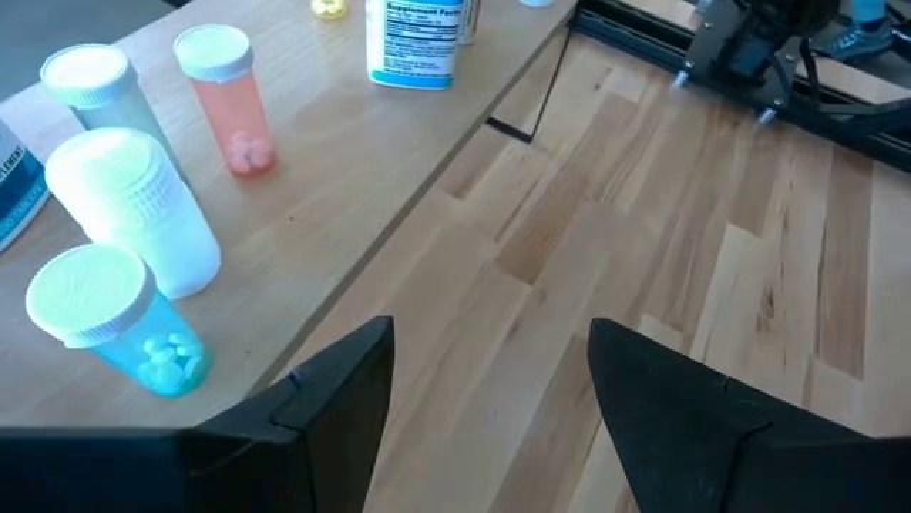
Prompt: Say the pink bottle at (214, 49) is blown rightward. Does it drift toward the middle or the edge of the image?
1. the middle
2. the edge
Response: 1. the middle

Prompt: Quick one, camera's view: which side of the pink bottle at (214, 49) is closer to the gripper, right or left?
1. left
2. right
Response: 2. right

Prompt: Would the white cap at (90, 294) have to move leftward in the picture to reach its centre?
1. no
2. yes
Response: 1. no

